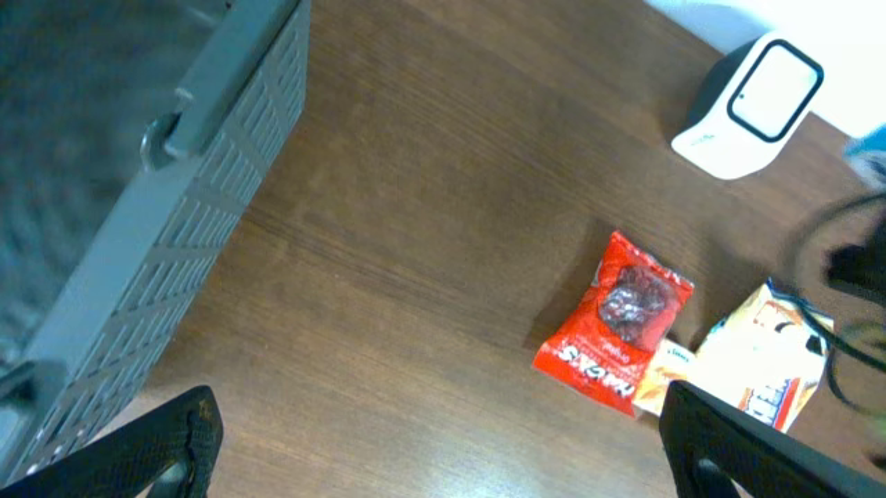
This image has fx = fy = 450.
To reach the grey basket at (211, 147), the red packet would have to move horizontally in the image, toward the left.
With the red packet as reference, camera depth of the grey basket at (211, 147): closer.
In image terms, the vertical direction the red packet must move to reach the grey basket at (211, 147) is up.
